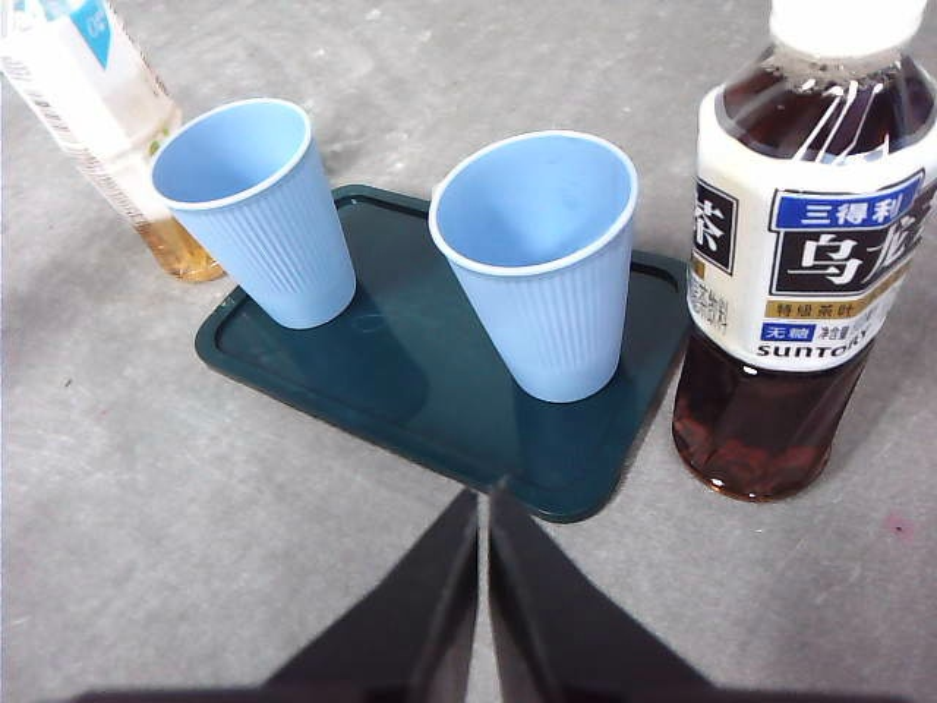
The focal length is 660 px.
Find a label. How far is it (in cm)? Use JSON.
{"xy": [805, 245], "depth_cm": 16.6}
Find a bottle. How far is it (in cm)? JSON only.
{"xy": [817, 160], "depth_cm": 15.3}
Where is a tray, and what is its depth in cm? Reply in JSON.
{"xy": [404, 369], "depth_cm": 36.0}
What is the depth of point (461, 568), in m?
0.092
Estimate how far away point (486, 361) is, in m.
0.352
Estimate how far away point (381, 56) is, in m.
0.573
